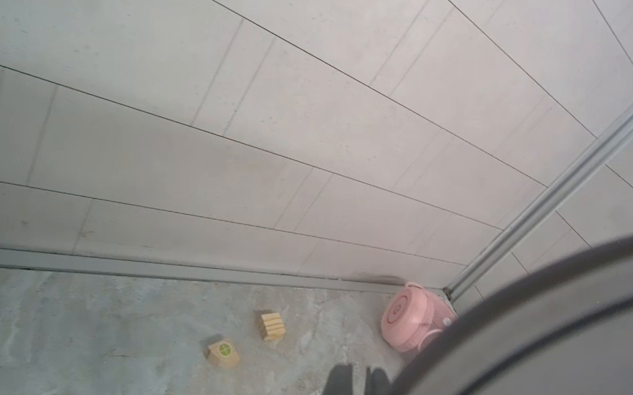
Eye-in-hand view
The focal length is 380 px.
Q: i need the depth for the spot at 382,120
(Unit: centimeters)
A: Approximately 51.8 centimeters
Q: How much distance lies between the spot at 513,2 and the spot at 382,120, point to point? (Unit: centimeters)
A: Approximately 22.1 centimeters
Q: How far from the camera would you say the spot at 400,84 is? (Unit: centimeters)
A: Approximately 48.3 centimeters
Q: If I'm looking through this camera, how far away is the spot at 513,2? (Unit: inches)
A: Approximately 17.5 inches
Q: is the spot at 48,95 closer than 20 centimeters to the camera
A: No
